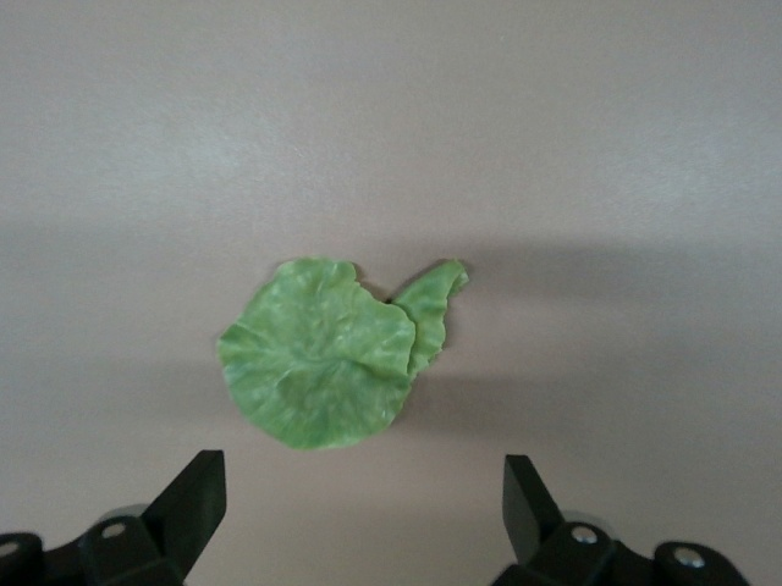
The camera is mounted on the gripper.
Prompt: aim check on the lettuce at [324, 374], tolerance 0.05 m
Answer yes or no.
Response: yes

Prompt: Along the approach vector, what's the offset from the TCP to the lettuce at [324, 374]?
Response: 10.6 cm

